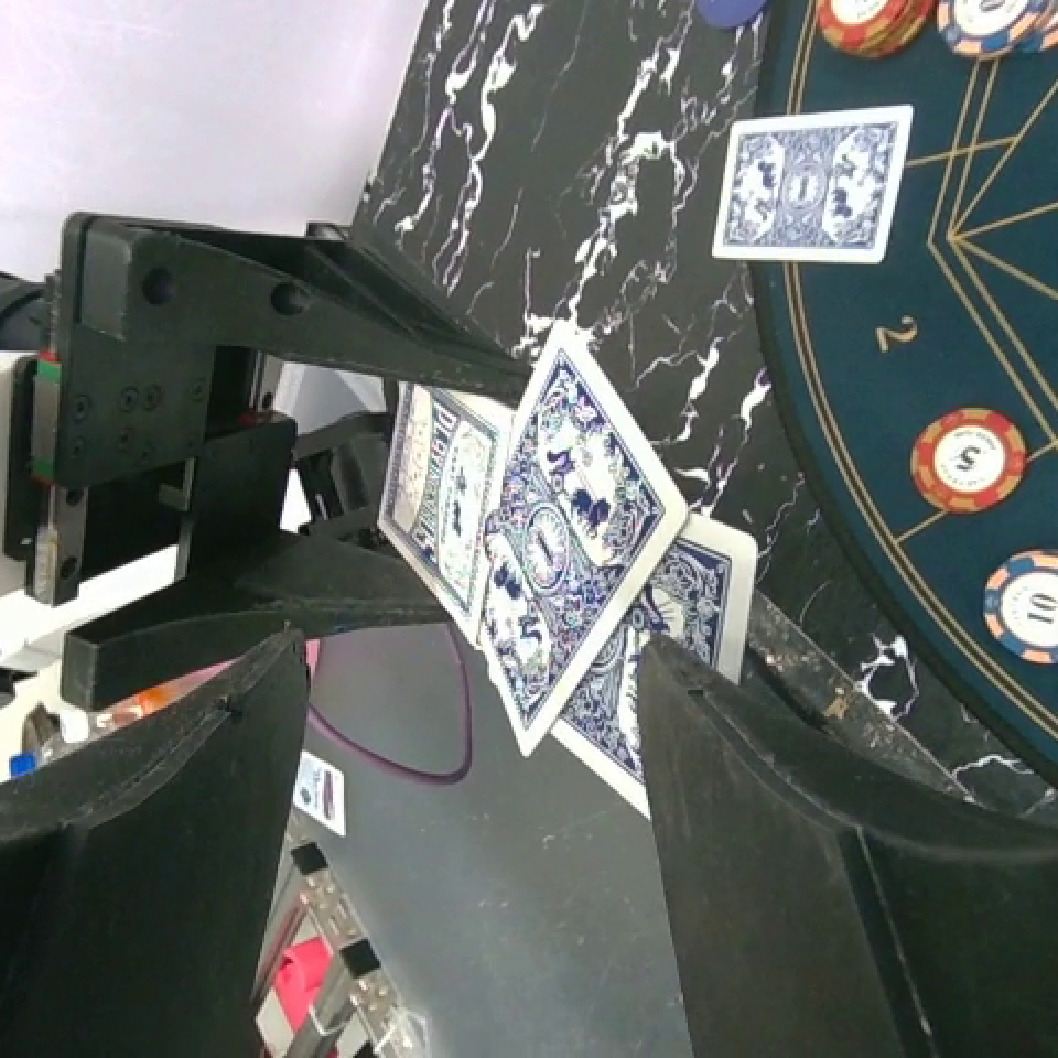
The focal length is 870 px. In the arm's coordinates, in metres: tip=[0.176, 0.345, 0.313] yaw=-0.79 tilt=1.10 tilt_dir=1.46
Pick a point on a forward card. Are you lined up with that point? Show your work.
Forward card: at (448, 439)
Going straight down, the gripper lands at: (1033, 549)
Gap right in the picture ≈ -0.086 m
Gap up in the picture ≈ 0.038 m
Picture right, in the arm's axes = (cos(yaw), sin(yaw)) = (cos(-0.79), sin(-0.79)) = (0.704, -0.710)
Picture up, in the arm's axes = (-sin(yaw), cos(yaw)) = (0.710, 0.704)
Move = gap right * picture right + gap up * picture up = -0.086 * (0.704, -0.710) + 0.038 * (0.710, 0.704) = (-0.034, 0.088) m
Goal = tip + move = (0.176, 0.345) + (-0.034, 0.088) = (0.142, 0.433) m
Length of the move = sqrt((-0.034)^2 + 0.088^2) = 0.094 m
Lined up (within 0.02 m)? 0.094 >= 0.02, so no
